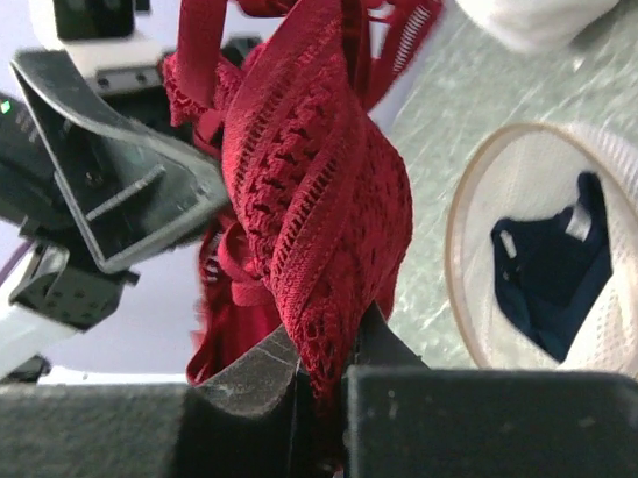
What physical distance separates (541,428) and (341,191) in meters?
0.080

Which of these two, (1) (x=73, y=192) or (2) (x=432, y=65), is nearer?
(1) (x=73, y=192)

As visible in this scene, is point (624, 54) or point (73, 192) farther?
point (624, 54)

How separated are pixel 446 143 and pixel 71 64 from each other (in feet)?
1.617

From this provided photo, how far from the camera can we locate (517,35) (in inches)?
18.07

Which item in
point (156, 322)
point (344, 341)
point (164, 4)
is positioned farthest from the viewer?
point (156, 322)

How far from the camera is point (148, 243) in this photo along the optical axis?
8.45 inches

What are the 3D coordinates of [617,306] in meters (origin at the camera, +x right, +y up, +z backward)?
(0.162, -0.037, -0.260)

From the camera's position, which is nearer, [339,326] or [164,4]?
[339,326]

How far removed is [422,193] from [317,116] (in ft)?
1.833

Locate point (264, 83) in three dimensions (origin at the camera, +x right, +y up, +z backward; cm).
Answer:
(-1.1, 3.3, -10.8)

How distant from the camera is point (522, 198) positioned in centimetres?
35.6

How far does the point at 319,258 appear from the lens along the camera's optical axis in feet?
0.334

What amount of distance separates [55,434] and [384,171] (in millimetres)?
100

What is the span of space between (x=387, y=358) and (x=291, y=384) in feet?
0.064

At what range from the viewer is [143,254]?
0.218 meters

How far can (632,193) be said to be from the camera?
0.826 ft

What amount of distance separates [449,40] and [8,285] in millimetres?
627

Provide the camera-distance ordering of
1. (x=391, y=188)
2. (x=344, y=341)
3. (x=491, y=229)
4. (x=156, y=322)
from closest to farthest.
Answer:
(x=344, y=341), (x=391, y=188), (x=491, y=229), (x=156, y=322)

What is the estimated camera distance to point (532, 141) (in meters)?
0.313

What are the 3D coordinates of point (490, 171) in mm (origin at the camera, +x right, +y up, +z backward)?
(119, 47, -339)

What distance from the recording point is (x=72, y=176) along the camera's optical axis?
0.734 ft

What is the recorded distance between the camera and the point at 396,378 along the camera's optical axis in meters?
0.033
